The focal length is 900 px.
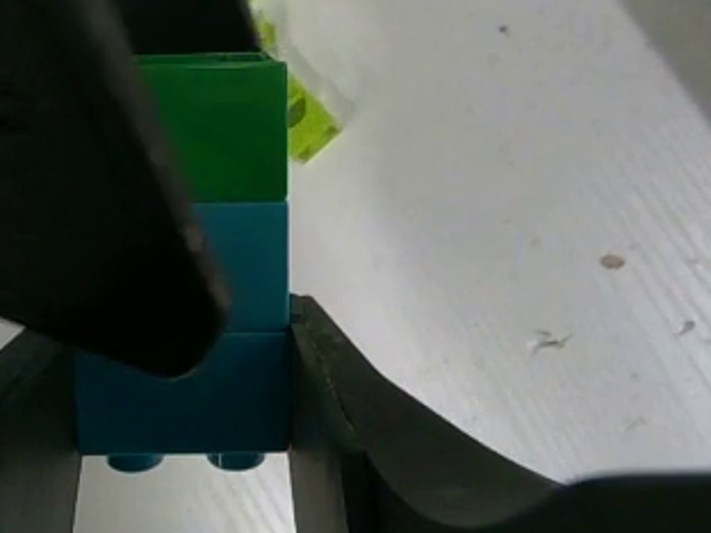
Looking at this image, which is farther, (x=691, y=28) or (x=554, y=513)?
(x=691, y=28)

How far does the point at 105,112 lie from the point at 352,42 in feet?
0.623

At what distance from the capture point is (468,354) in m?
0.259

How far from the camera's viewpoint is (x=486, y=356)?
0.848 feet

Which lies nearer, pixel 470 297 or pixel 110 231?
pixel 110 231

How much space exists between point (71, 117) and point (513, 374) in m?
0.193

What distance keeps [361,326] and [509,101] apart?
76 millimetres

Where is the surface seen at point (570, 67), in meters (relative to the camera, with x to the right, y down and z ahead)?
(0.058, -0.055, 0.255)

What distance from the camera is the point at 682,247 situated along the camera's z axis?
0.251 m

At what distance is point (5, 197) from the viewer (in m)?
0.087

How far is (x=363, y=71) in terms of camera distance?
0.264 meters

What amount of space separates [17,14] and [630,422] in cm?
21.3

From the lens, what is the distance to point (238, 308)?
0.125m

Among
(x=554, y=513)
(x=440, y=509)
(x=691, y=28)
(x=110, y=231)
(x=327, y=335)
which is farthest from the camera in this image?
(x=691, y=28)

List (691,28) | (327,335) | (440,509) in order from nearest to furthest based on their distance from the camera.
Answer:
(440,509) < (327,335) < (691,28)

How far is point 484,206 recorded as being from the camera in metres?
0.258

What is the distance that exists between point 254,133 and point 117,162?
37mm

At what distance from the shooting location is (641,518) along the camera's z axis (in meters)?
0.036

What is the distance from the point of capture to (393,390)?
104 millimetres

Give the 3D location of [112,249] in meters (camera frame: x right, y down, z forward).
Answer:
(-0.025, -0.002, 0.090)

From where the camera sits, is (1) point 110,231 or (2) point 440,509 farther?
(1) point 110,231

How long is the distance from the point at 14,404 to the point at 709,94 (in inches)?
8.29

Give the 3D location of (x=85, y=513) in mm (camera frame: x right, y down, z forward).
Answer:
(-84, 77, 277)
